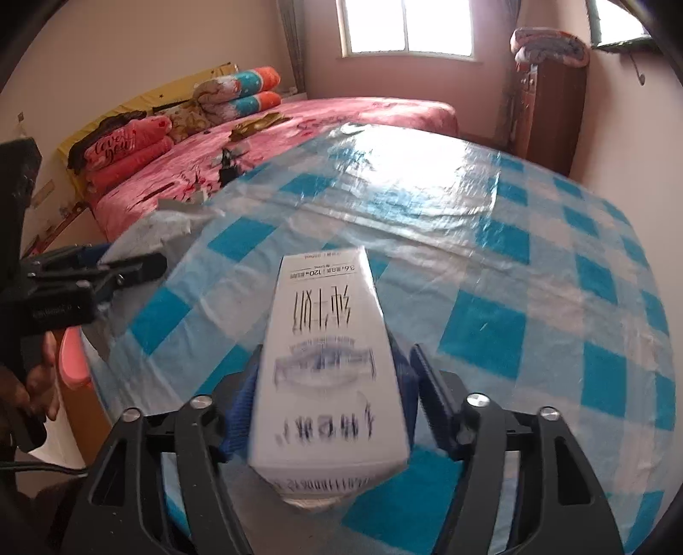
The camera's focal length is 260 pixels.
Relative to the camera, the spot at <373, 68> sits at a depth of 2056 millimetres.
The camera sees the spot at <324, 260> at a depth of 148 millimetres.
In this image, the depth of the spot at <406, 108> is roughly 1126 millimetres.
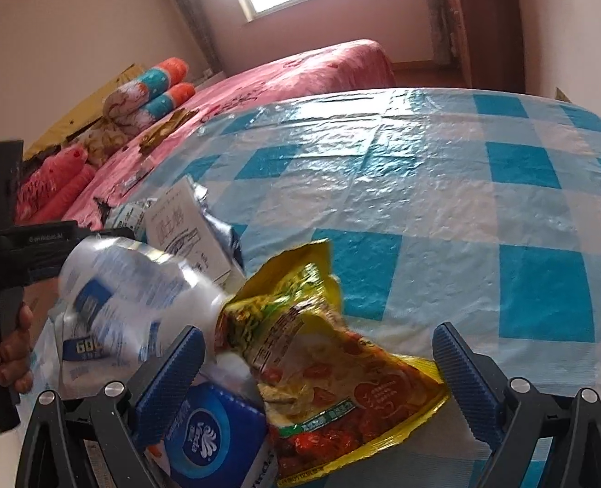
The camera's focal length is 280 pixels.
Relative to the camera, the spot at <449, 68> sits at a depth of 1790 millimetres.
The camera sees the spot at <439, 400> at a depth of 81 millimetres.
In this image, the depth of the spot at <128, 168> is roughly 1061 millimetres.
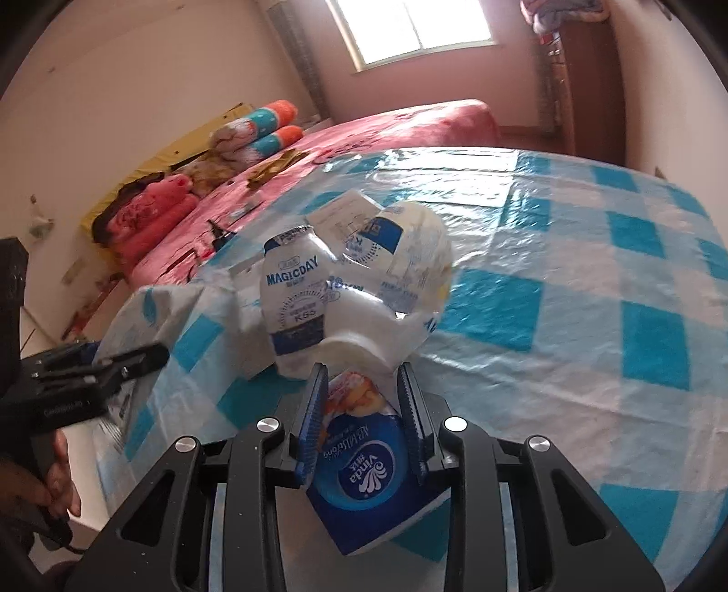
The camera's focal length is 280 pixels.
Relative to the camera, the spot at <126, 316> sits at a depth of 161 millimetres.
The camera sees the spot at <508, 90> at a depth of 1631 millimetres.
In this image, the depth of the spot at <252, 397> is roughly 167 millimetres.
